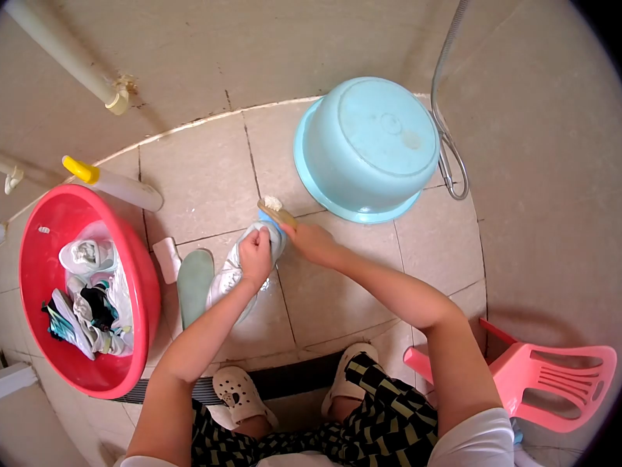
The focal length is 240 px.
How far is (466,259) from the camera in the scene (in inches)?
25.00

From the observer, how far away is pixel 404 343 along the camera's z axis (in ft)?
1.956

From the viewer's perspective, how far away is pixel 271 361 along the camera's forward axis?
21.48 inches

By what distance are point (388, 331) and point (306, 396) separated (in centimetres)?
28.5

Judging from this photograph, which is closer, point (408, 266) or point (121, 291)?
point (121, 291)

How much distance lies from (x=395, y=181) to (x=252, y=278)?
329 mm

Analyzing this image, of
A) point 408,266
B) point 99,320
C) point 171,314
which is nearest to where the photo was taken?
point 99,320

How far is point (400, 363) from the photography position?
0.585 m

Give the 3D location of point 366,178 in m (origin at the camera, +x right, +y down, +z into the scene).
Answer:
(0.109, -0.107, 0.454)

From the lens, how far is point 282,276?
1.844 ft

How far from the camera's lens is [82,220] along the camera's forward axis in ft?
1.482

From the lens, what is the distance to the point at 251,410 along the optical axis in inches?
17.79

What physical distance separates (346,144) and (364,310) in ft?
1.309

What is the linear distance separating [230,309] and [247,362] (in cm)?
25.7

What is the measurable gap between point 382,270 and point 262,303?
32.0 centimetres

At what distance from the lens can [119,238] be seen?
1.065ft

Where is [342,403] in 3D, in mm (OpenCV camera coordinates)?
(84, 396, 459)

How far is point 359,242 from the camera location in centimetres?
59.8

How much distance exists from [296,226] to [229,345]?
0.346 metres

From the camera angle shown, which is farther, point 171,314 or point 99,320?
point 171,314

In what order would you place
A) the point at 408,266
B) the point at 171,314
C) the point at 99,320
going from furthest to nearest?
1. the point at 408,266
2. the point at 171,314
3. the point at 99,320

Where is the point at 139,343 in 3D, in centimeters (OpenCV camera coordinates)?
(-30.5, 20.2, 31.7)
